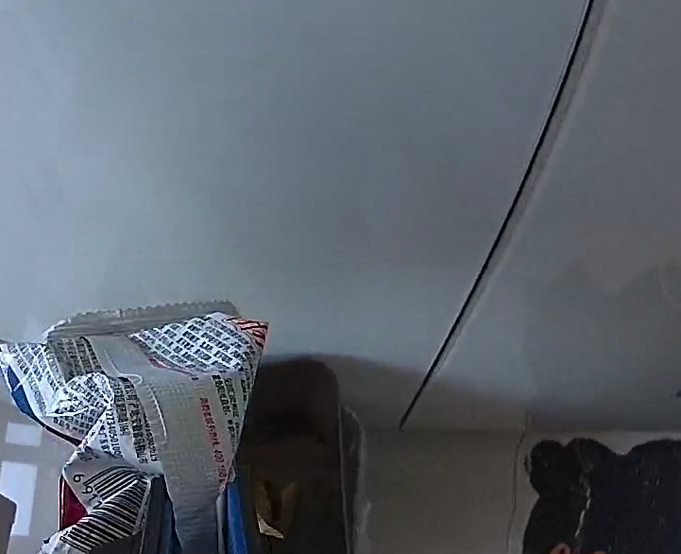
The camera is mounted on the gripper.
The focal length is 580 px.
How much depth separates the spot at 75,220 from the spot at 523,537? A rough figure will do.
Answer:
46 cm, approximately.
For this image, is the camera closer to the spot at 468,155 or not, when compared with the spot at 119,107?
Answer:
No
Is it the case that the spot at 153,164 lies farther from the camera than the spot at 103,6?
Answer:
Yes
